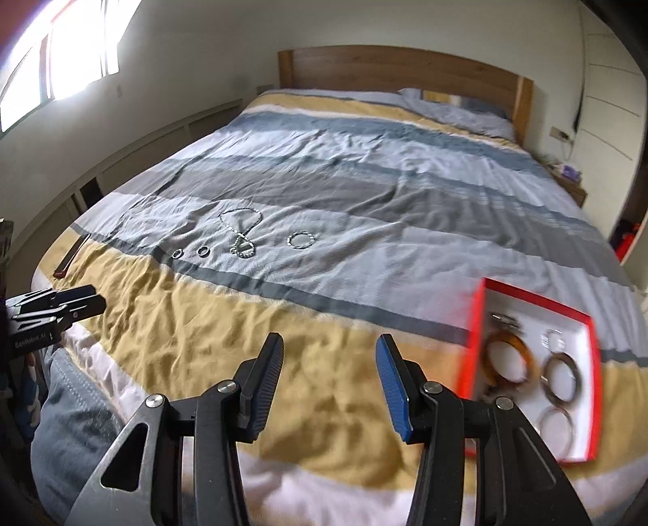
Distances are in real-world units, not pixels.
Prompt: Calculate the distance from the point at (116,242) to the point at (239,321).
Response: around 405 mm

Prompt: Given the point at (321,230) and the point at (457,329), return the one closer to the camera.
Response: the point at (457,329)

Prompt: Along the viewing direction, how far away is the point at (349,355)?
Response: around 243 mm

Prompt: Tell me how far into the scene the point at (153,123) sits, measured from the camera.
Response: around 1067 mm

